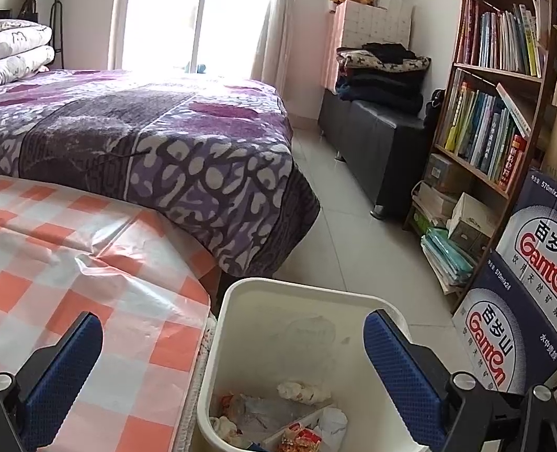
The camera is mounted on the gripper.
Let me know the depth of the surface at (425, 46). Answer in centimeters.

155.5 cm

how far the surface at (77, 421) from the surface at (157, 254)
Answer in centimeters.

25.5 cm

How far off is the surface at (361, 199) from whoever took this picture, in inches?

55.9 in

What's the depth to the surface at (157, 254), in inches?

16.0 in

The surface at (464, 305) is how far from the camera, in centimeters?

75.7 cm

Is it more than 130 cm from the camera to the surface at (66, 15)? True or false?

True

